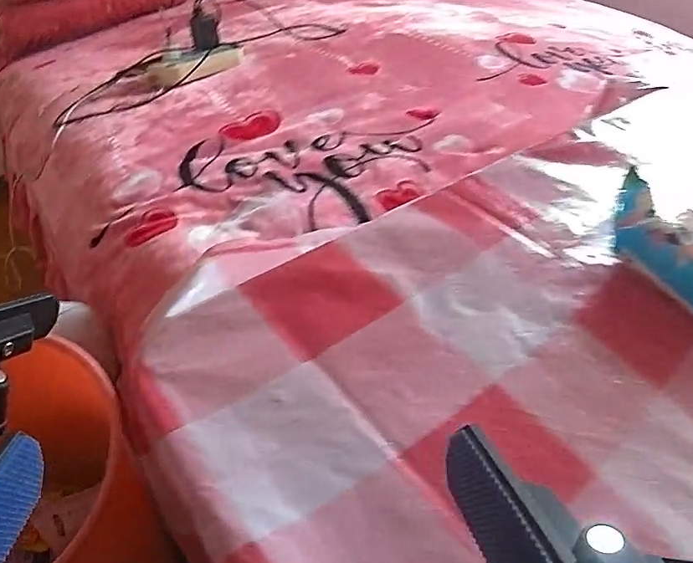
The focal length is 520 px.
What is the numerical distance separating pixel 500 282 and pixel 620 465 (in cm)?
10.6

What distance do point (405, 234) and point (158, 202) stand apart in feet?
1.006

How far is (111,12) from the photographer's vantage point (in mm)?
1301

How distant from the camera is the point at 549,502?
85 mm

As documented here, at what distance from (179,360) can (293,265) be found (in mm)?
74

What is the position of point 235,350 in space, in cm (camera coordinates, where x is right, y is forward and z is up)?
(-4.7, 21.7, -3.0)

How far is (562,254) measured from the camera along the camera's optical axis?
0.836 ft

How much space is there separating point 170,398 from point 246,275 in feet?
0.254

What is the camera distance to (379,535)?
15.5 cm

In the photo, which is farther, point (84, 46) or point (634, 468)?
point (84, 46)

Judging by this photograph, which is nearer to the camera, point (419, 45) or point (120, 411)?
point (120, 411)

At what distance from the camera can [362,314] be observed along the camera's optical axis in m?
0.230

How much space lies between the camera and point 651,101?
409mm

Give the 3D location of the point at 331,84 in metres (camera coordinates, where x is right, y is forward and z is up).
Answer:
(-0.014, 0.745, 0.299)

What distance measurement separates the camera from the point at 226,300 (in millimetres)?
238

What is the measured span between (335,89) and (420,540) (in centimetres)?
68.0

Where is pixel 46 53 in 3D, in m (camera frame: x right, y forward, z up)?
(-0.841, 1.207, 0.681)

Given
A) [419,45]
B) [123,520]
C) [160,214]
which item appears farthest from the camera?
[419,45]

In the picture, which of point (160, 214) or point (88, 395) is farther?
point (160, 214)

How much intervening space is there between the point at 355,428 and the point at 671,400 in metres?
0.139

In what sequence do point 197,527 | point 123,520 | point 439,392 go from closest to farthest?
point 197,527, point 439,392, point 123,520

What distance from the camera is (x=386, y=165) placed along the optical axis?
0.527 meters

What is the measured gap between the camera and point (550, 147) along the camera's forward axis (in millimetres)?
340
